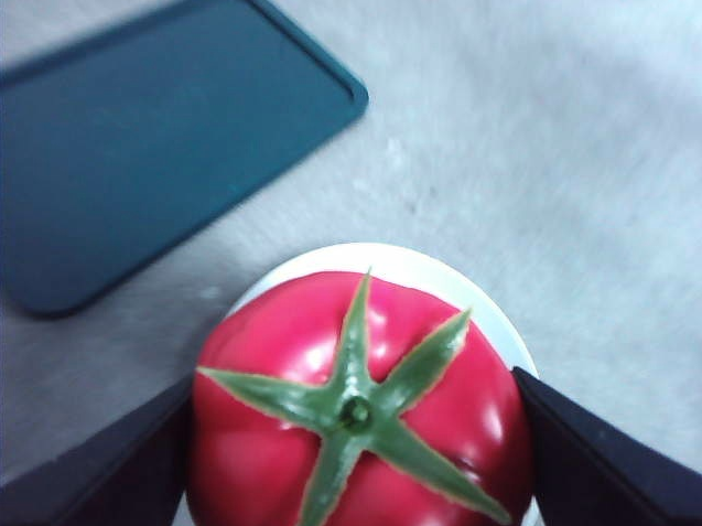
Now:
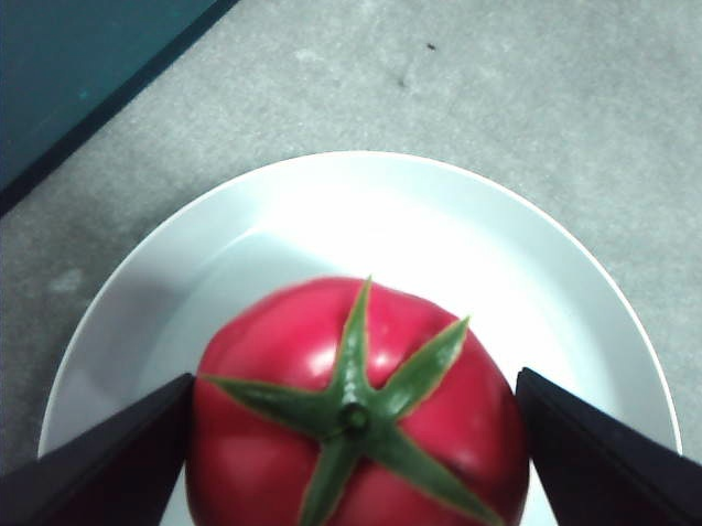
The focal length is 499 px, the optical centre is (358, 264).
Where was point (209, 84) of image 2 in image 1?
[301, 193]
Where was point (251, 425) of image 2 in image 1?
moved
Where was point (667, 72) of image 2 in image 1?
[572, 226]
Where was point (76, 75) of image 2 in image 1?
[226, 176]
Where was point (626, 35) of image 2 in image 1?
[550, 201]
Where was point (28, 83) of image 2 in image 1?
[198, 176]
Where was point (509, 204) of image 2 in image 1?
[468, 288]
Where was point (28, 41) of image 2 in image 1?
[198, 151]
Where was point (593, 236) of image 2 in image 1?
[516, 316]
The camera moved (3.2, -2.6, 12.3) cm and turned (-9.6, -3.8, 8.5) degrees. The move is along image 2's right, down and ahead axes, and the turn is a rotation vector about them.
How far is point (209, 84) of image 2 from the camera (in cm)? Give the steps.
Match in image 1: (301, 193)
Lens distortion: small
Corrected for the turn = (301, 193) rotated by (9.6, 3.8, -8.5) degrees = (316, 113)
Parallax in x = 316 - 209 = 107 px
Pixels from centre = 316 - 358 = -42 px
Depth = (focal length * move right - pixels from centre * move ahead) / parallax = (499 * 3.2 - (-42) * 12.3) / 107 = (1596.8 - (-516.6)) / 107 = 2113.4 / 107 = 19.8 cm
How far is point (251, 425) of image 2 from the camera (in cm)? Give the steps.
Match in image 1: it moved, so can't triangulate
Estimated depth: about 10.0 cm
